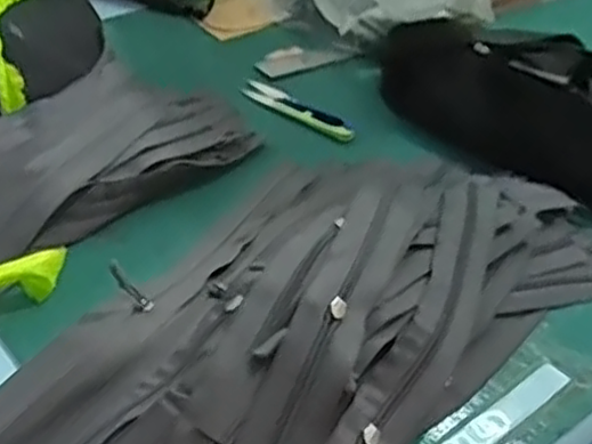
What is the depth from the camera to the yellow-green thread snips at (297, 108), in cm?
72.5
